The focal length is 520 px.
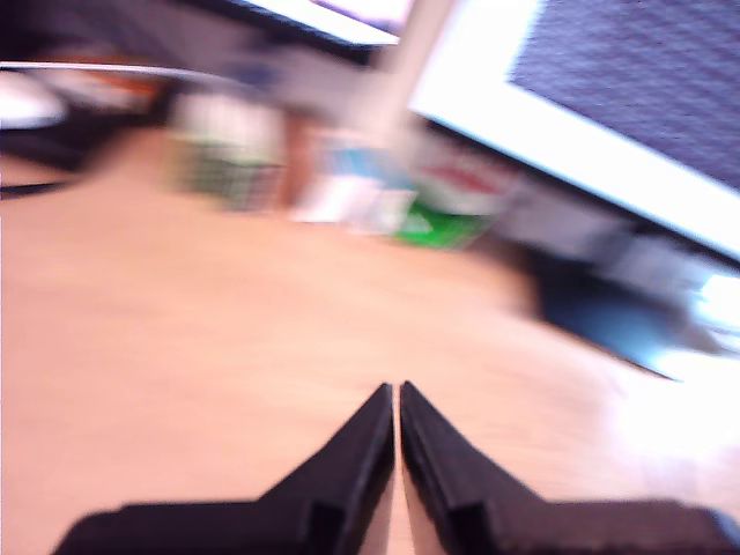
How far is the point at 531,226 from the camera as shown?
2.016 ft

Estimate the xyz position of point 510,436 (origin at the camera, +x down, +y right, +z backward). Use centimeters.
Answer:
(11.9, 10.2, -41.8)

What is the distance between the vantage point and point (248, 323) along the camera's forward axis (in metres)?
0.40

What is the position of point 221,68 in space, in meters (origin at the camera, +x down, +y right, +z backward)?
(-0.226, -0.166, -0.540)

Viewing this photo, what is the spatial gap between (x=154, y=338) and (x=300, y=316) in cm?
12.6

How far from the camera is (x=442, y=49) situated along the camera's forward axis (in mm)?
452

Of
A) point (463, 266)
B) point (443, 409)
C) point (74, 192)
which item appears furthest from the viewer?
point (463, 266)

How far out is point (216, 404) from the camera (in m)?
0.32

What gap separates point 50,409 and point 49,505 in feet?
0.19

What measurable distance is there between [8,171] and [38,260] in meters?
0.09

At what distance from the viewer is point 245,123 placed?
557mm

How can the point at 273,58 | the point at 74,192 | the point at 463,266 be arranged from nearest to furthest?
the point at 74,192 < the point at 273,58 < the point at 463,266

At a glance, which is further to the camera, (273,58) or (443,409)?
(273,58)

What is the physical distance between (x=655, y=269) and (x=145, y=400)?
54.5cm

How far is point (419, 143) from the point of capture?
0.51 metres

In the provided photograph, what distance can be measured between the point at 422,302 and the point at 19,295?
360 mm

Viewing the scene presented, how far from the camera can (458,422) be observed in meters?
0.40

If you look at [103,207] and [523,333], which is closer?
[103,207]

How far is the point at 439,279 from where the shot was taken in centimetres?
63.9

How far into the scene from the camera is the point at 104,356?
1.016 ft

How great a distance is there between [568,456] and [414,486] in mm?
371

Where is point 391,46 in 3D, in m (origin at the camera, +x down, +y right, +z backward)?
(-0.209, 0.007, -0.454)

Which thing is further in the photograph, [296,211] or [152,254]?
[296,211]
